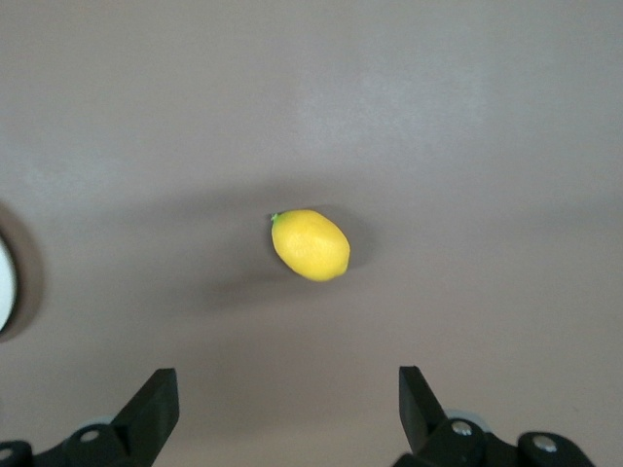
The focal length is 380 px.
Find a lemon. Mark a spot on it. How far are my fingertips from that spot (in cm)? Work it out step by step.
Where the fingertips would meet: pixel (289, 372), depth ≈ 16.4 cm
Lemon: pixel (310, 243), depth ≈ 37.9 cm
Forward = object depth − fingertip depth = 37.9 − 16.4 = 21.5 cm
Right of the fingertips ≈ 0.7 cm
Down from the fingertips ≈ -5.1 cm
Straight-line distance = √(forward² + right² + down²) = √(21.5² + 0.7² + (-5.1)²) = 22.1 cm
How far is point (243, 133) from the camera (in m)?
0.411
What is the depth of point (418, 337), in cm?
45.2
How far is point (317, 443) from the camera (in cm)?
48.6
